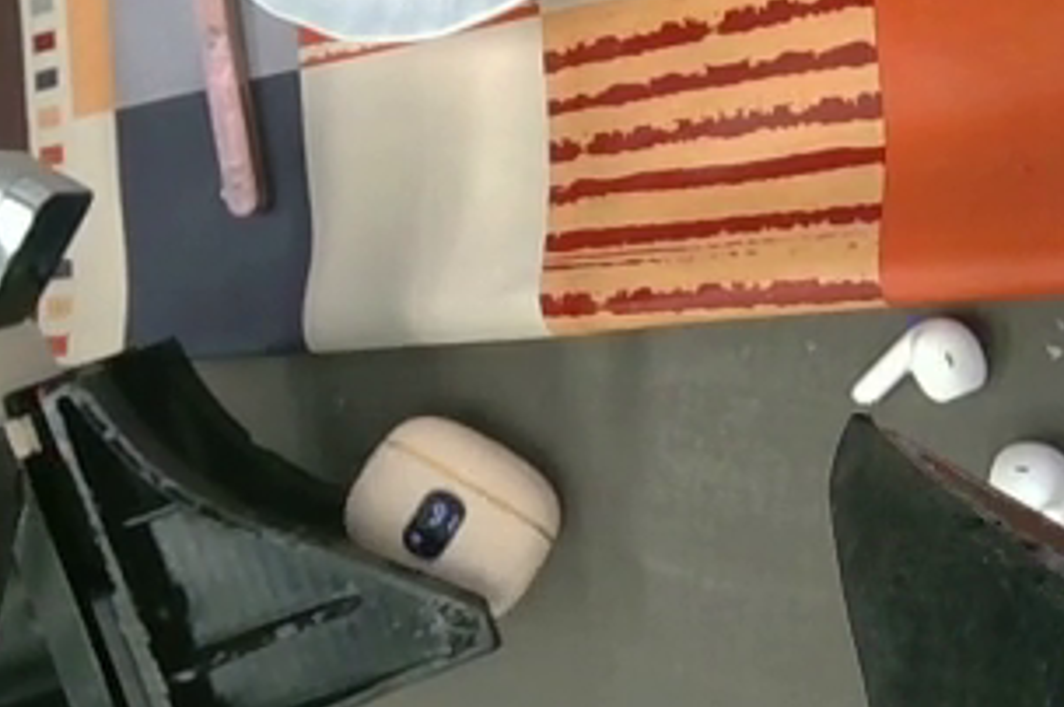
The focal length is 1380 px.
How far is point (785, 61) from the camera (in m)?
0.320
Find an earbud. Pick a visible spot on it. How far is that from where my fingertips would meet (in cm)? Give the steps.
Where the fingertips would meet: pixel (423, 456), depth ≈ 14.9 cm
Earbud: pixel (936, 348), depth ≈ 29.4 cm
Ahead = object depth - fingertip depth = 29.4 - 14.9 = 14.5 cm
Right of the fingertips ≈ 10.7 cm
Down from the fingertips ≈ -0.3 cm
Distance = √(ahead² + right² + down²) = √(14.5² + 10.7² + (-0.3)²) = 18.0 cm
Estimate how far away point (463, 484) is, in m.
0.359
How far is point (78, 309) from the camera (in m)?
0.497
